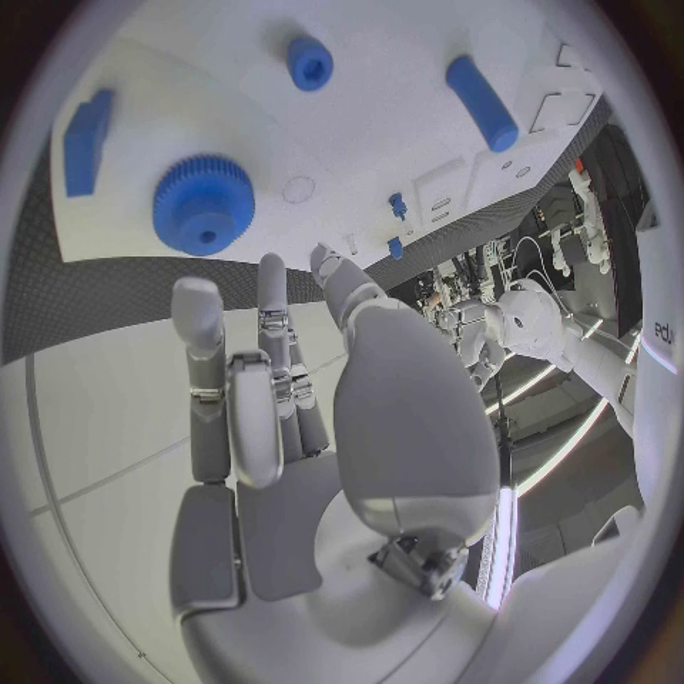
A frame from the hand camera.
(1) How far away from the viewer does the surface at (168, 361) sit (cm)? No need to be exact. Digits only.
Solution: 91
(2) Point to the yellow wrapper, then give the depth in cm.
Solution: Not in this picture
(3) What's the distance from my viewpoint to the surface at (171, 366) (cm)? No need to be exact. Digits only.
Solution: 91
